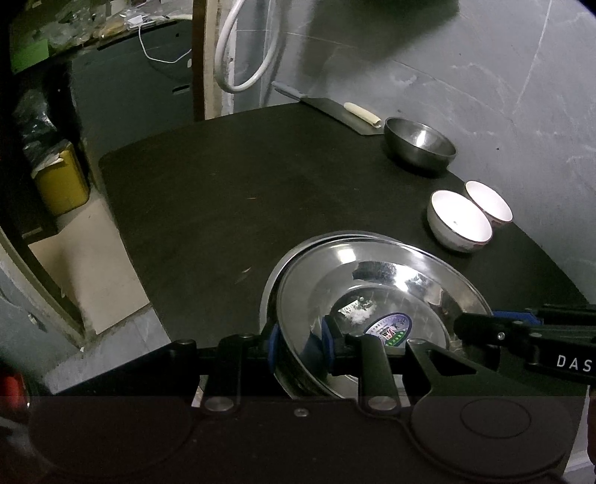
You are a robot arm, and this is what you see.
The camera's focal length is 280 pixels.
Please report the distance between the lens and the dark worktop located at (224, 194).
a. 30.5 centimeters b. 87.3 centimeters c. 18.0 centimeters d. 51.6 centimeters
a. 30.5 centimeters
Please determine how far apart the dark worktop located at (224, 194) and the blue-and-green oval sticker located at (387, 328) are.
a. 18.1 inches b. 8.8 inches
b. 8.8 inches
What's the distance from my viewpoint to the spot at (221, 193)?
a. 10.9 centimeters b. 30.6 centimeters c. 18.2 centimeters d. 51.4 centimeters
b. 30.6 centimeters
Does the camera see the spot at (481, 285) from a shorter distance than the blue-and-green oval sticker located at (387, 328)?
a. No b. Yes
a. No
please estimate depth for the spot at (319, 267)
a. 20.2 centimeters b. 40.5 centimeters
a. 20.2 centimeters
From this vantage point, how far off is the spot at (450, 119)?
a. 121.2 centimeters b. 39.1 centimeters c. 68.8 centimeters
b. 39.1 centimeters
